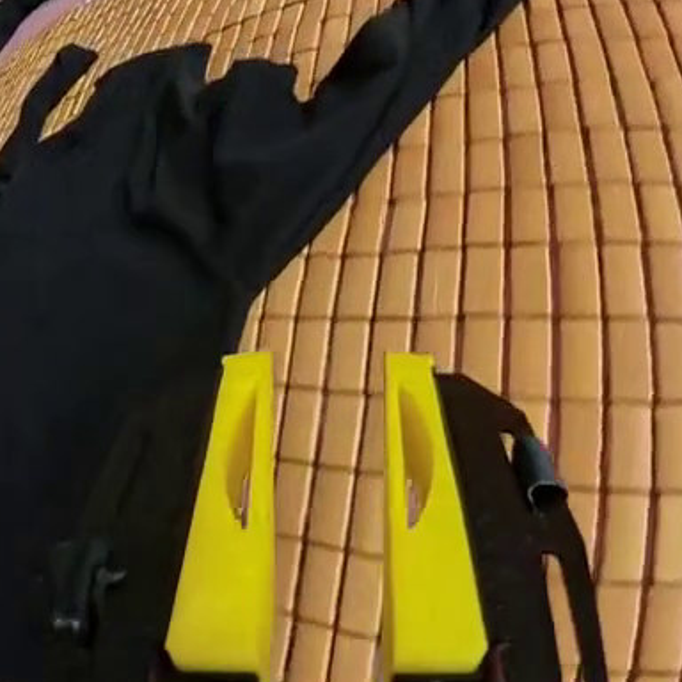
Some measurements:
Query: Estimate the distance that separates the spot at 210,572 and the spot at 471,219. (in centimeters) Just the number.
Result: 24.1
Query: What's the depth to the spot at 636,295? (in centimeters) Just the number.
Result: 21.8
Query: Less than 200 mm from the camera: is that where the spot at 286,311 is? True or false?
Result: false
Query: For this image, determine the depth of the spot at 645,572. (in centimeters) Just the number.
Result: 17.8
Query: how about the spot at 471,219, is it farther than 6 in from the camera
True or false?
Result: true
